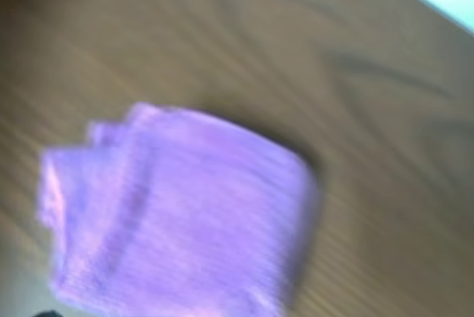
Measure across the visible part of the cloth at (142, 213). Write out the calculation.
Physical size ≈ 17.6 cm
Opposite edges: (40, 199), (307, 236)
Apparent size = √((307 - 40)² + (236 - 199)²) = 270 px
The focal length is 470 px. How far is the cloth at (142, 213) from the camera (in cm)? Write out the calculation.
Depth = focal length · physical size / apparent size = 470 · 17.6 / 270 = 30.6 cm
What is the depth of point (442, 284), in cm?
34.5
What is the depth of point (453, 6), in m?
0.42
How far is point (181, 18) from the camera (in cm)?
36.6
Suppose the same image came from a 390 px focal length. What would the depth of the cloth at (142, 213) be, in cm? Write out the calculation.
Depth = focal length · physical size / apparent size = 390 · 17.6 / 270 = 25.4 cm
